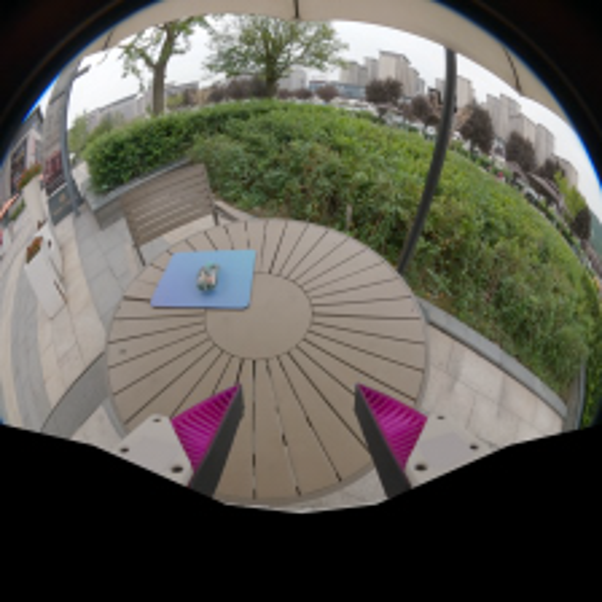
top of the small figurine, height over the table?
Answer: about 0.037 metres
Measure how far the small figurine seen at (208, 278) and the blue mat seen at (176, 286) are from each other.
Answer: about 0.105 metres
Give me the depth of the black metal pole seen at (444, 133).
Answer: about 0.565 metres
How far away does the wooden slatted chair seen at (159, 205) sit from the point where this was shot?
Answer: about 0.927 metres
